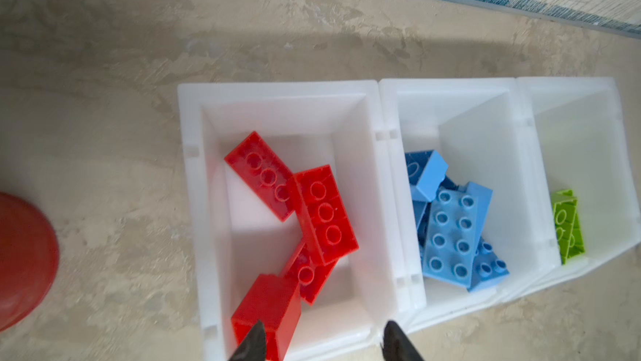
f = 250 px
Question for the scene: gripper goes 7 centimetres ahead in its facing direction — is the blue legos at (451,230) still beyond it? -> yes
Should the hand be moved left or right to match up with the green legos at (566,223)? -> Right.
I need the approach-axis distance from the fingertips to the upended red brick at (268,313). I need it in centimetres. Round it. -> I'd say 5 centimetres.
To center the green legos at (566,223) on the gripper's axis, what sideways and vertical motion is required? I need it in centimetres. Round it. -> The gripper should go 23 centimetres right and 4 centimetres down.
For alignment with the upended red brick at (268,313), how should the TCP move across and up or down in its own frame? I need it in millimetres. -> It's 34 millimetres left and 46 millimetres down.
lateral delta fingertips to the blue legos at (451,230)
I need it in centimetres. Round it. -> Close to 9 centimetres right.
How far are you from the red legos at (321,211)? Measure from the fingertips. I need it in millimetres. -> Looks like 91 millimetres.
